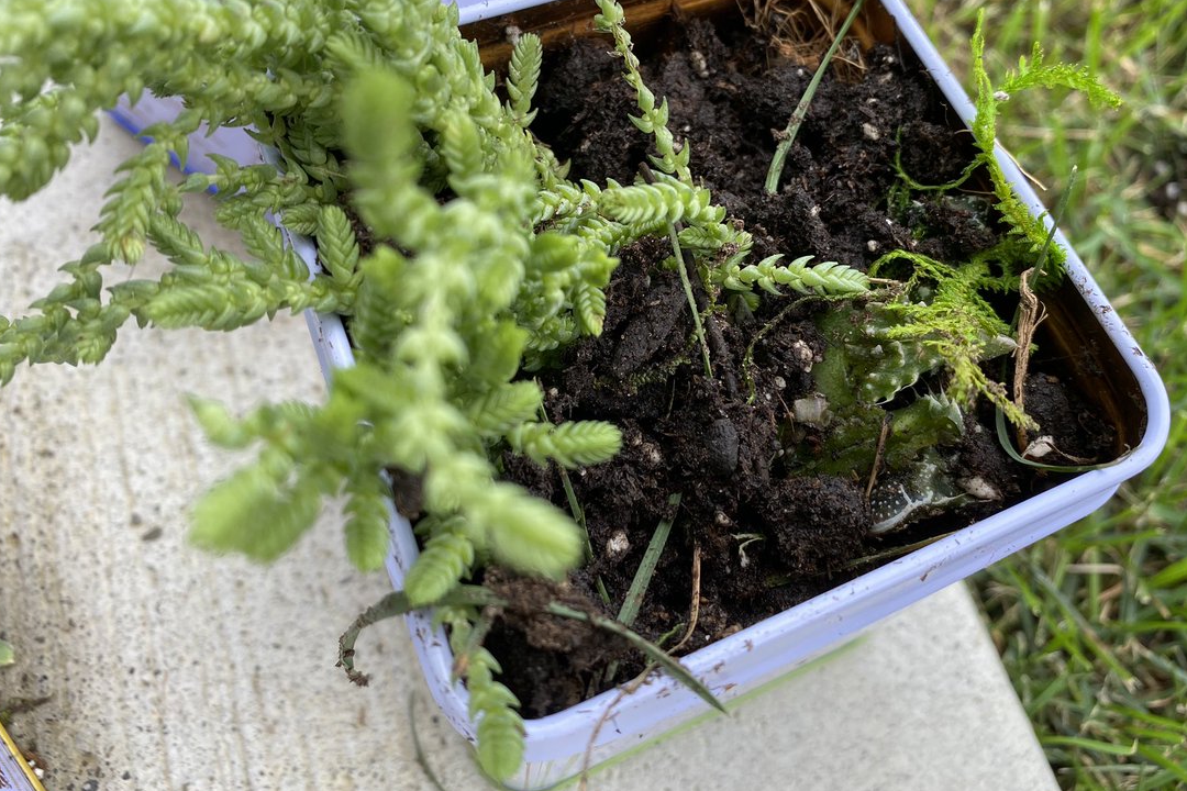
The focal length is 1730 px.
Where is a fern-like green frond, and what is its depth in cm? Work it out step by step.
Pixel: (566, 442)
Endpoints: (510, 441), (619, 444)
Apparent size = sqrt((619 - 510)**2 + (444 - 441)**2) = 109 px
Physical size ~ 1.3 cm
Distance = focal length * physical size / apparent size = 1730 * 1.3 / 109 = 20.6 cm
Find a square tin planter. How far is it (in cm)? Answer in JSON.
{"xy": [902, 576], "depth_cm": 21.9}
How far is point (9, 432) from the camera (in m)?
0.298
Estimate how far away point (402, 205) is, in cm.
17.8
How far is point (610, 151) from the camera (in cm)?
25.3
